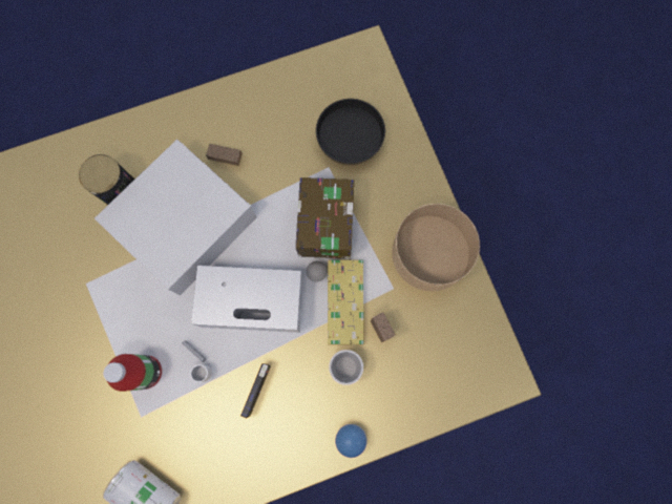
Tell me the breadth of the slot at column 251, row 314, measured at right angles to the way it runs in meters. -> about 0.020 m
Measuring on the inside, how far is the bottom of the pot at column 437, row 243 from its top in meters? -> about 0.077 m
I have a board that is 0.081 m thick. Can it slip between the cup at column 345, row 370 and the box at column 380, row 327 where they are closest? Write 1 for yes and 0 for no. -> 0
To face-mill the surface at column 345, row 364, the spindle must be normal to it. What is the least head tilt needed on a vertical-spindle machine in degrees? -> about 1°
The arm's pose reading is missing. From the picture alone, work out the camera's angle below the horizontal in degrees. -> about 78°
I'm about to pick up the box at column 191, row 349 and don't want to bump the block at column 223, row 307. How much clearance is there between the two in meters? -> about 0.036 m
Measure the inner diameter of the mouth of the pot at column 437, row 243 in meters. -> about 0.148 m
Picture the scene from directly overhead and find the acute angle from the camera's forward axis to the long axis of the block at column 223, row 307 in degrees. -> about 85°
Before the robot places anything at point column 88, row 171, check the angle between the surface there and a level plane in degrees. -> about 0°
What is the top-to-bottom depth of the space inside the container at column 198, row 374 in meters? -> about 0.034 m
